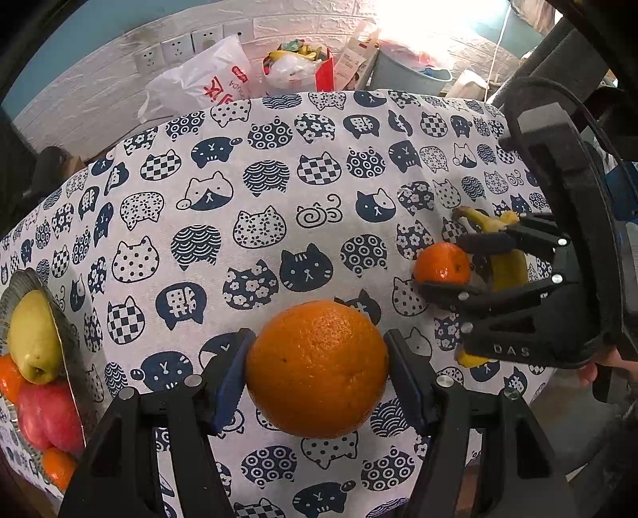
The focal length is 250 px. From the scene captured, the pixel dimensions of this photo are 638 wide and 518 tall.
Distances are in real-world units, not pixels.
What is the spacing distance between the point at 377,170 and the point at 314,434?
8.80 inches

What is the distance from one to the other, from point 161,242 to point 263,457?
17.6cm

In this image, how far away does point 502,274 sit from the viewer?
16.8cm

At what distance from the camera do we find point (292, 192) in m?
0.201

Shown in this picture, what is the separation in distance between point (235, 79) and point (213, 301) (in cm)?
59.9

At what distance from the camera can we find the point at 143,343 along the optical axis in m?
0.133

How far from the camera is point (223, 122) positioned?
0.194 m

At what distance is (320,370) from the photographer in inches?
3.14

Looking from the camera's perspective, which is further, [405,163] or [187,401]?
[405,163]

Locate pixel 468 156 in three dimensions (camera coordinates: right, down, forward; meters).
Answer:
(0.198, -0.148, 0.252)

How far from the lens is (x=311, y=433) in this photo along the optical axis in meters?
0.080

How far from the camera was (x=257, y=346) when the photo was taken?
92 millimetres

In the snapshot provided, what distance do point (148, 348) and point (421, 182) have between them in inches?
10.92

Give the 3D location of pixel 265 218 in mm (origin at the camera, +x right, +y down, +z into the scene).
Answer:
(-42, -41, 190)

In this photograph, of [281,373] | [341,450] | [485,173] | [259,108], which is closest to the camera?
[281,373]

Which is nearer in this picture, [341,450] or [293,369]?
[293,369]

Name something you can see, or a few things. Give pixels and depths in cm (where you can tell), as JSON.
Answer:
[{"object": "grey bin", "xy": [411, 76], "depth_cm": 46.6}, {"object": "yellow-green pear", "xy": [34, 338]}, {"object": "cat-print tablecloth", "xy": [247, 191], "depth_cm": 19.2}, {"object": "red bag", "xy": [297, 67], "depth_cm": 39.6}, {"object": "white plastic bag", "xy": [207, 79], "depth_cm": 40.3}, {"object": "dark plate", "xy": [70, 338]}]

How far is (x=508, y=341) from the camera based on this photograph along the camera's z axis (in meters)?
0.088
